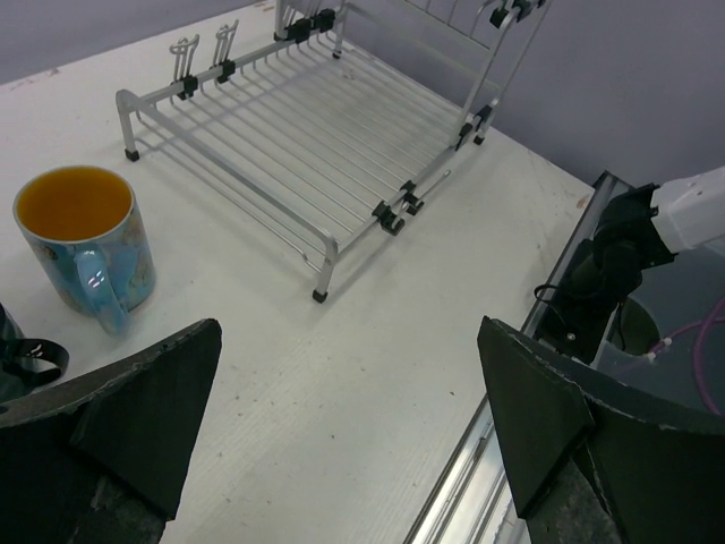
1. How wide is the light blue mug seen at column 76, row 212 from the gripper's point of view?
0.085m
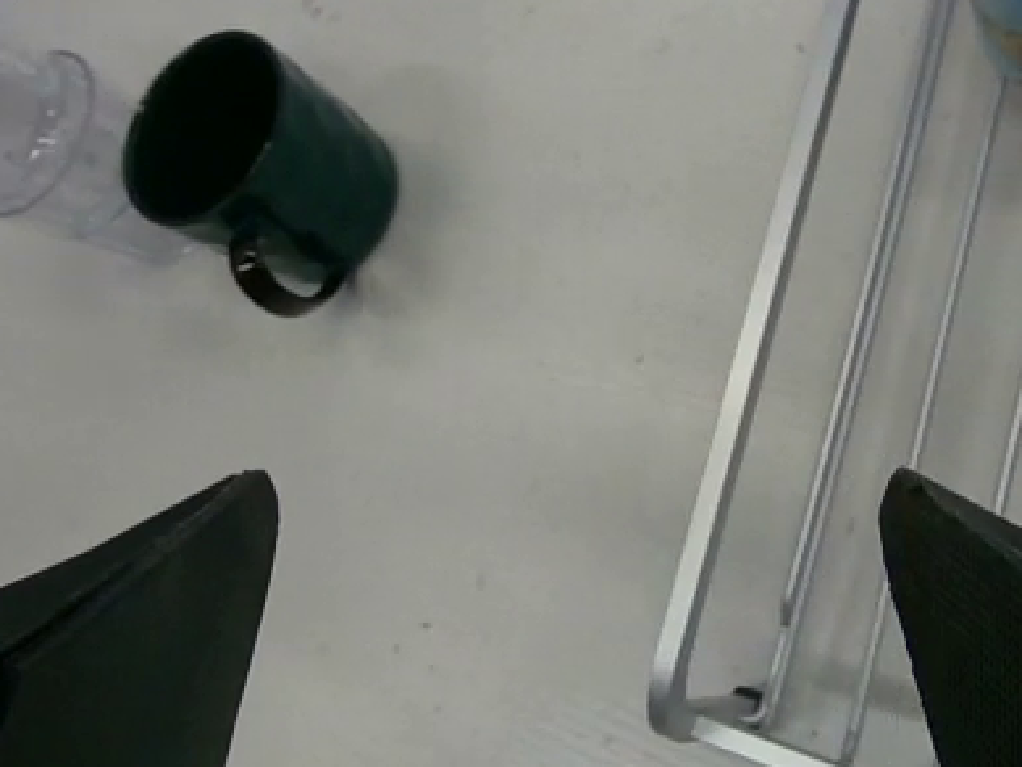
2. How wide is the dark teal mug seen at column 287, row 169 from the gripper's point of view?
0.079m
